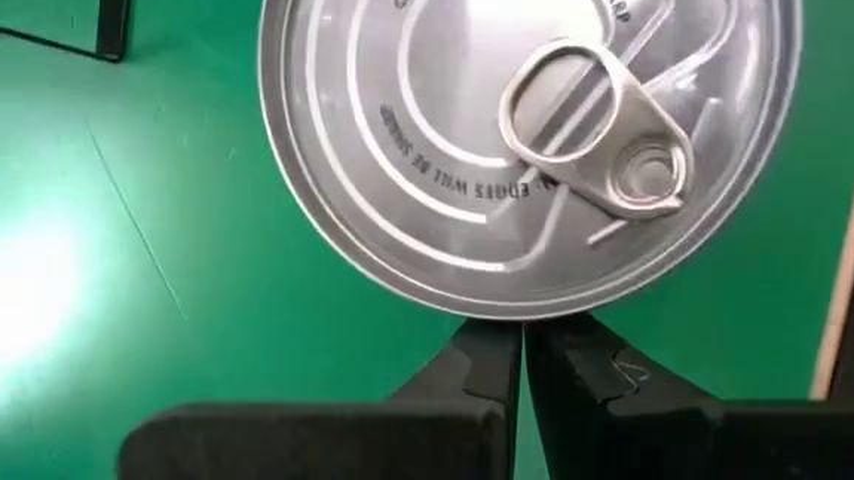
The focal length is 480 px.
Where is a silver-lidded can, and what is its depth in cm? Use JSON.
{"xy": [406, 26], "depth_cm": 8.1}
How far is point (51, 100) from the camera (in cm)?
16.5
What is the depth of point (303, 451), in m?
0.035
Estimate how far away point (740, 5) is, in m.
0.073
